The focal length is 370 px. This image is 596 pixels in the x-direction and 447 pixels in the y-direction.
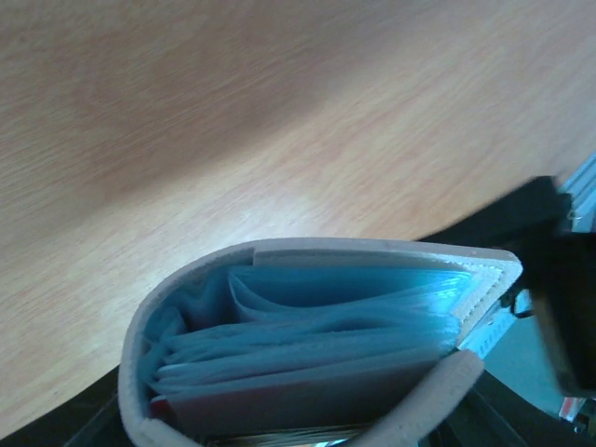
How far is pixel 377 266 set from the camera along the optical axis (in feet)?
0.25

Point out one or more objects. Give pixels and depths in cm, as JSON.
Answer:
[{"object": "card holder", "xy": [317, 252], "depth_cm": 7.3}, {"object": "pinkish card", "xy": [308, 399], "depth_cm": 6.8}]

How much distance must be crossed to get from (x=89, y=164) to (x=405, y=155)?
25.3cm

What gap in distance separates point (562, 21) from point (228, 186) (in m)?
0.46

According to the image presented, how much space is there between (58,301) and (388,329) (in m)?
0.20

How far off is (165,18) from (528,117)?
425mm

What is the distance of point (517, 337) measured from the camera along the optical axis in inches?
21.01

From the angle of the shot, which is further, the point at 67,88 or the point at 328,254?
the point at 67,88

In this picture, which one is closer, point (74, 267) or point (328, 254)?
point (328, 254)

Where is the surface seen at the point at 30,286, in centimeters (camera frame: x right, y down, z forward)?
(-14.2, 3.5, 19.3)

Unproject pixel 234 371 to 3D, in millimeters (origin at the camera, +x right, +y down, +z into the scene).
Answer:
(-11, 27, 66)

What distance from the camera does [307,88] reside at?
261 mm

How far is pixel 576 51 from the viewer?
0.47 m

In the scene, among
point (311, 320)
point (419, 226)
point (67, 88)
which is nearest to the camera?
point (311, 320)

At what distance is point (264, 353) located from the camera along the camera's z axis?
0.07 m

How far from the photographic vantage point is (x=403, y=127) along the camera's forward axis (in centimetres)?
32.3

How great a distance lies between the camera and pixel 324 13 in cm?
25.6

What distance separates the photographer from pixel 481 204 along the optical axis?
16.51 inches
